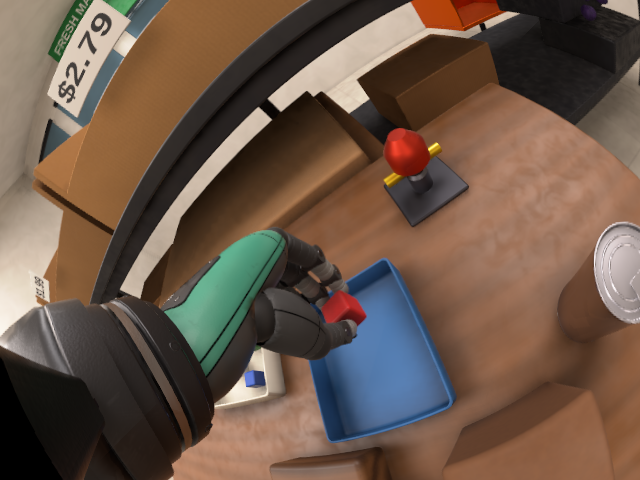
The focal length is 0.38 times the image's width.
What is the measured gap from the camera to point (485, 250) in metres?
0.233

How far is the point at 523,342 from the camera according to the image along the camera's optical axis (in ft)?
0.536

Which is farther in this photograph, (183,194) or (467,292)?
(183,194)

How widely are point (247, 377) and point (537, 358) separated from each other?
382 millimetres

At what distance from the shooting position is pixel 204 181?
3.501 meters

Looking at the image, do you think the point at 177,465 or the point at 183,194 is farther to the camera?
the point at 183,194

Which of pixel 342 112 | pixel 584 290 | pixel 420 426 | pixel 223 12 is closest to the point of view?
pixel 584 290

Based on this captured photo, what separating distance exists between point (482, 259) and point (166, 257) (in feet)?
5.717

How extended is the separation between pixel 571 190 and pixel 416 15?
3.852 m

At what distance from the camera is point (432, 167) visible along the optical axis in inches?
12.75

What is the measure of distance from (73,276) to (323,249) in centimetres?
111.5

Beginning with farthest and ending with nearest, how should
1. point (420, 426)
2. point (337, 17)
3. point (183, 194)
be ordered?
1. point (183, 194)
2. point (337, 17)
3. point (420, 426)

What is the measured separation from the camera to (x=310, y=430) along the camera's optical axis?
25.2cm

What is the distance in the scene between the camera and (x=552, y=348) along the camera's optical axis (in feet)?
0.456

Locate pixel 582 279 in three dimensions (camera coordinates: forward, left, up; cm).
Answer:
(9.9, -19.0, -2.9)

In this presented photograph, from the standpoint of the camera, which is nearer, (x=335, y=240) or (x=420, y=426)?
(x=420, y=426)

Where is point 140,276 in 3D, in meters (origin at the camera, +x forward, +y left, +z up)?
(3.785, 3.494, -0.711)

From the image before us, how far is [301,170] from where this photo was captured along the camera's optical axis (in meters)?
0.508

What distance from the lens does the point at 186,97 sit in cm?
40.9

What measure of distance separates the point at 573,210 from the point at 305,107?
0.751 m

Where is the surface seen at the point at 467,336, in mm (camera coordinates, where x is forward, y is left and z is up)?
(206, -153, -100)

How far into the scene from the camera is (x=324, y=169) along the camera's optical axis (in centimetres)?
45.4

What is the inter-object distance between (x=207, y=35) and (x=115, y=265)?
0.633 meters
